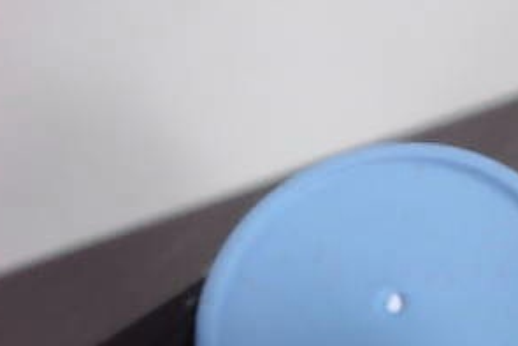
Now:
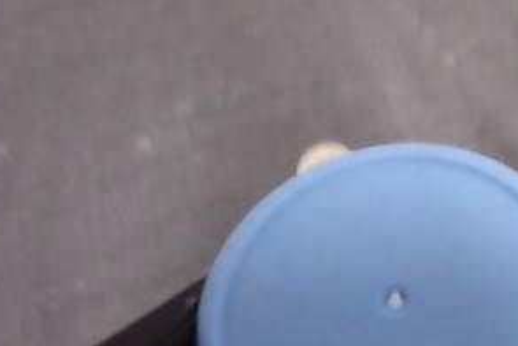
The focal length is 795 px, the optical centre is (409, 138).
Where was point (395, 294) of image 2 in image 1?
moved
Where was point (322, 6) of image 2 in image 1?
hidden
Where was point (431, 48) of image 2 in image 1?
hidden
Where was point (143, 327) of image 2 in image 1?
on the gripper
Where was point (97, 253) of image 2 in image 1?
out of view
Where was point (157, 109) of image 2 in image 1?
out of view
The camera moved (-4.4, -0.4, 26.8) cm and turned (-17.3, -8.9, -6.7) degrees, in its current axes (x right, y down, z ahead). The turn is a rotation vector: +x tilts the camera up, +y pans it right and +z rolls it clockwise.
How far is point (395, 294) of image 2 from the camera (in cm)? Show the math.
In image 1: it moved, so can't triangulate
Depth ~ 10.7 cm
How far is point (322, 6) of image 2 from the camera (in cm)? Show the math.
In image 1: hidden, so can't triangulate
Depth ~ 52.0 cm
